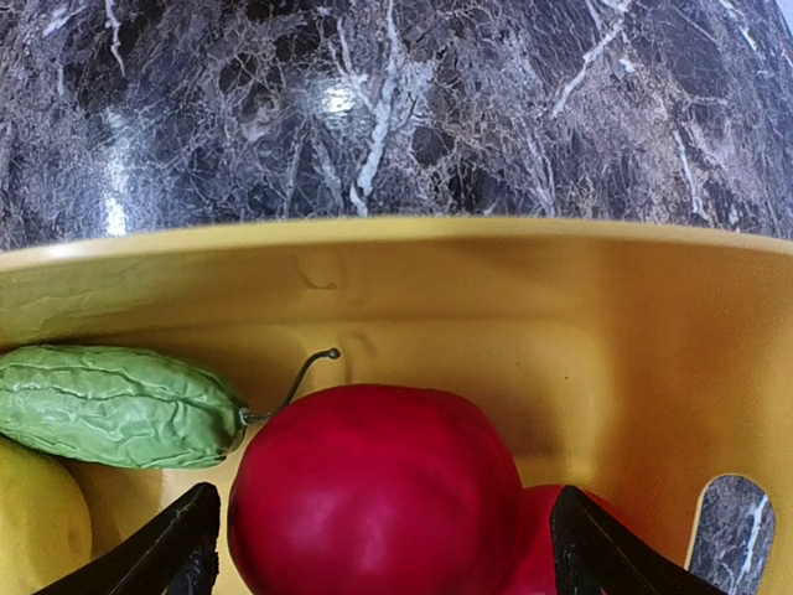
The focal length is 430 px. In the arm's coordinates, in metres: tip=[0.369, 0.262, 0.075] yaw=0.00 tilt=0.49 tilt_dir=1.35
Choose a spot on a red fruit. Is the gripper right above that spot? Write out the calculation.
Red fruit: pixel (373, 490)
Spot straight below the gripper: (386, 513)
Offset right in the picture ≈ -0.005 m
Offset up in the picture ≈ 0.013 m
Picture right, in the arm's axes = (cos(yaw), sin(yaw)) = (cos(0.00), sin(0.00)) = (1.000, 0.000)
Picture up, in the arm's axes = (-sin(yaw), cos(yaw)) = (0.000, 1.000)
Move = offset right × picture right + offset up × picture up = -0.005 × (1.000, 0.000) + 0.013 × (0.000, 1.000) = (-0.005, 0.013) m
Target = tip + move = (0.369, 0.262) + (-0.005, 0.013) = (0.364, 0.275) m
Distance to move = √((-0.005)² + 0.013²) = 0.014 m
Lined up (within 0.02 m)? 0.014 < 0.02, so yes
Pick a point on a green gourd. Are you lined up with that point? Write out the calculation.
Green gourd: pixel (108, 405)
Spot straight below the gripper: (386, 513)
Offset right in the picture ≈ -0.079 m
Offset up in the picture ≈ 0.021 m
Picture right, in the arm's axes = (cos(yaw), sin(yaw)) = (cos(0.00), sin(0.00)) = (1.000, 0.000)
Picture up, in the arm's axes = (-sin(yaw), cos(yaw)) = (0.000, 1.000)
Move = offset right × picture right + offset up × picture up = -0.079 × (1.000, 0.000) + 0.021 × (0.000, 1.000) = (-0.079, 0.021) m
Target = tip + move = (0.369, 0.262) + (-0.079, 0.021) = (0.290, 0.283) m
Distance to move = √((-0.079)² + 0.021²) = 0.082 m
Lined up (within 0.02 m)? 0.082 ≥ 0.02, so no
